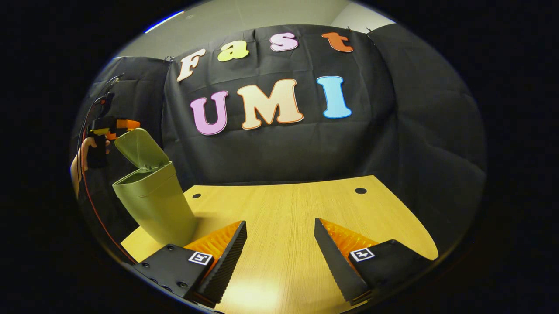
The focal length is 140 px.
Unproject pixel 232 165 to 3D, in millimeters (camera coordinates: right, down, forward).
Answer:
(-278, -40, 887)

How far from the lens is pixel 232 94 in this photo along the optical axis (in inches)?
29.35

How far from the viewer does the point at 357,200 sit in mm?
513

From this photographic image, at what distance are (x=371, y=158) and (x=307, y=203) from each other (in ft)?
1.874

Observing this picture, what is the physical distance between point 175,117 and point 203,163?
483mm

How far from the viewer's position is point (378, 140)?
0.712 m

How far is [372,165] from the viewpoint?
77.3 cm

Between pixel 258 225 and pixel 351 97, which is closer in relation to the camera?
pixel 258 225

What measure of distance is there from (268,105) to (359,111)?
0.537 meters

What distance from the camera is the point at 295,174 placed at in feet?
2.802

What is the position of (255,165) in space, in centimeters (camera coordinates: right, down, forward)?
(-12.1, -3.5, 86.6)

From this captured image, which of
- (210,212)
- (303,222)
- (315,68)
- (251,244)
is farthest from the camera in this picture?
(315,68)

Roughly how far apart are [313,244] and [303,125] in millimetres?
656

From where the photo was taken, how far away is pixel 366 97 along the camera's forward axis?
0.632 m

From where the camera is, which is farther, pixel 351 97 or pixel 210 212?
pixel 351 97

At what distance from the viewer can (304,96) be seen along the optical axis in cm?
69.6

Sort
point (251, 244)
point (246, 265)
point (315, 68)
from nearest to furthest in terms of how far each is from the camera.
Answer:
point (246, 265)
point (251, 244)
point (315, 68)

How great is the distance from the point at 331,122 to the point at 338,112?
0.085m

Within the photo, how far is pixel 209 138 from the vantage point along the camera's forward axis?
847mm

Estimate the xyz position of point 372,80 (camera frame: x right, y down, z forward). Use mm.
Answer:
(624, -664, 579)

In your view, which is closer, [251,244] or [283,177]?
[251,244]

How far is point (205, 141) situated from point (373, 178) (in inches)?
41.77

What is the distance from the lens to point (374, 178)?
662 mm
